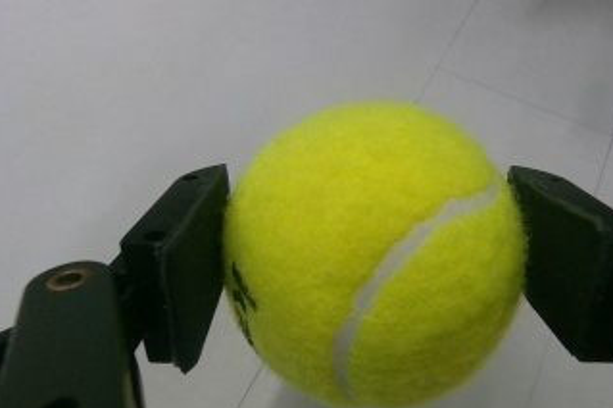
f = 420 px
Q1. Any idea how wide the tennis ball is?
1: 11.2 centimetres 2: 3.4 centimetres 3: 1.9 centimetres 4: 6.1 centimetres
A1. 4

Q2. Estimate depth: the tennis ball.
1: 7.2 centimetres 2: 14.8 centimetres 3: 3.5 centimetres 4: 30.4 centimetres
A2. 1

